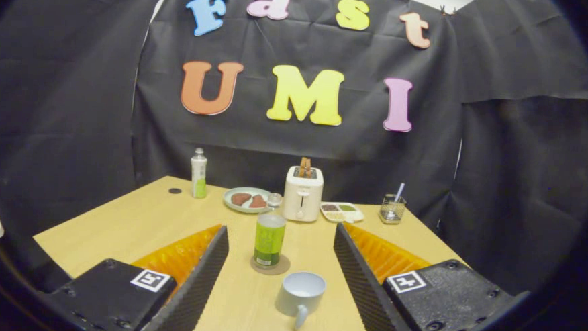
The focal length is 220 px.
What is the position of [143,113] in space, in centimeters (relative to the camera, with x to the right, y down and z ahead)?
(-77.6, -28.7, 88.8)

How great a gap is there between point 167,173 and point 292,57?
934 mm

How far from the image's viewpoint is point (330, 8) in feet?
2.788

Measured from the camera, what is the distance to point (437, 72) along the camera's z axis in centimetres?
89.7

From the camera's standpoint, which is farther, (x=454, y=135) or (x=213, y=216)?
(x=454, y=135)

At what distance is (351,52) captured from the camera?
916 millimetres

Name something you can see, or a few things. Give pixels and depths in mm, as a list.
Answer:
- wooden table [119, 231]: 411 mm
- green bottle [269, 238]: 430 mm
- cup [301, 293]: 275 mm
- round coaster [271, 265]: 448 mm
- toaster [303, 193]: 682 mm
- small tray [341, 211]: 780 mm

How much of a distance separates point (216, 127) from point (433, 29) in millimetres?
1437

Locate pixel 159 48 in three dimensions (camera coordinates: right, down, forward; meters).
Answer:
(-0.710, -0.685, 0.801)

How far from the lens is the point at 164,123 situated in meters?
0.906

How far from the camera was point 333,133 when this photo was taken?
97.6cm

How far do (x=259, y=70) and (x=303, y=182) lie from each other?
0.655m

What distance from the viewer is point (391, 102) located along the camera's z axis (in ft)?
3.089

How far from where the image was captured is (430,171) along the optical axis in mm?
992

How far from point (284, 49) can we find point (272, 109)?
0.358 m

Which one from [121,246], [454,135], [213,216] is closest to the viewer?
[121,246]

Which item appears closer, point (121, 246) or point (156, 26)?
point (121, 246)

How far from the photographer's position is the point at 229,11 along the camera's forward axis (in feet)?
2.750
